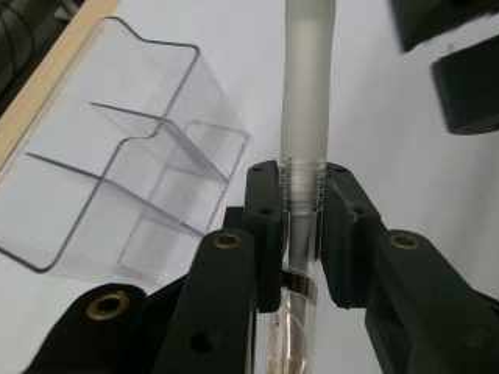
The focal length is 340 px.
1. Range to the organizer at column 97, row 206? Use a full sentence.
The distance from the camera to the organizer at column 97, row 206 is 14.1 centimetres.
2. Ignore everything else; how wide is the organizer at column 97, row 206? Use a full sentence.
From the image, the width of the organizer at column 97, row 206 is estimated at 11.3 centimetres.
